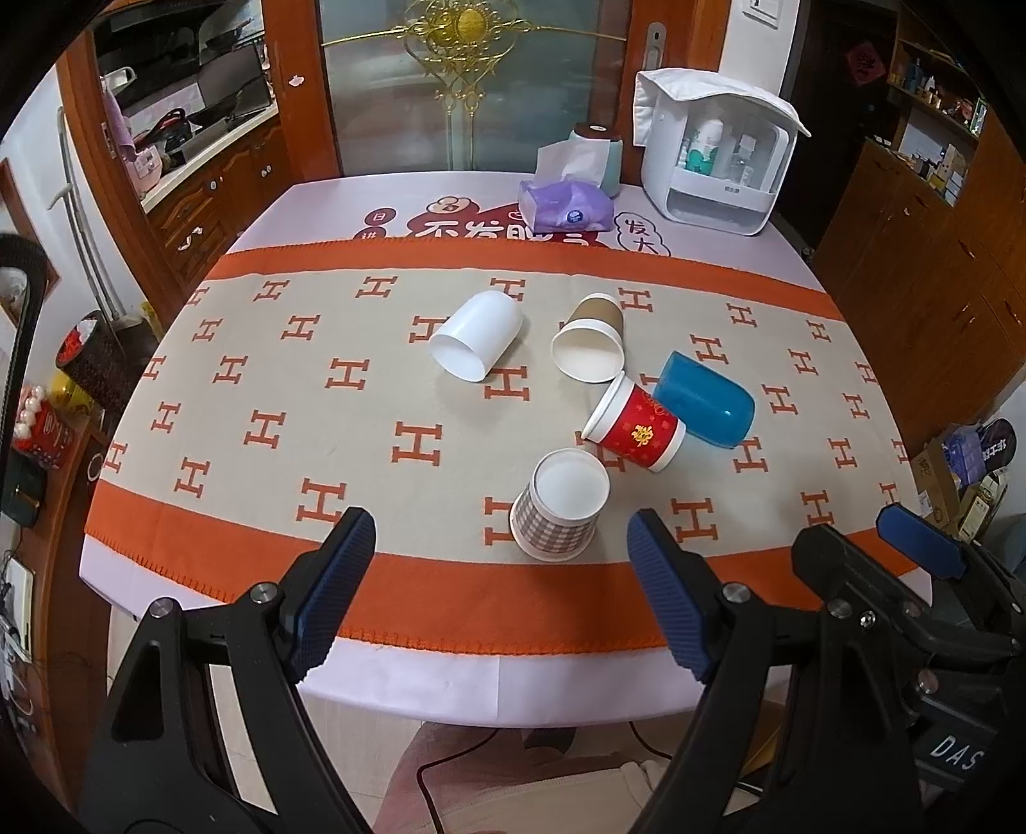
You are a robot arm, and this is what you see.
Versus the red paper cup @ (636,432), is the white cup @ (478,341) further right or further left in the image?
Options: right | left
left
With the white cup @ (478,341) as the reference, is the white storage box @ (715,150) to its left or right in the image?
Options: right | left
right
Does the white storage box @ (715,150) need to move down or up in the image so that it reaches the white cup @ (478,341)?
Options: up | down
down
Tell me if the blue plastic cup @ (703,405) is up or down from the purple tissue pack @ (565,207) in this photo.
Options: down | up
down
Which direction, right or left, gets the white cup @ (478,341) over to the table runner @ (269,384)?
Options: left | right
left
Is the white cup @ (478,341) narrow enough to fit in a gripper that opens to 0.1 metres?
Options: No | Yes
Yes
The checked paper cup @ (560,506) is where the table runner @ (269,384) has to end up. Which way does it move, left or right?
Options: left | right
right
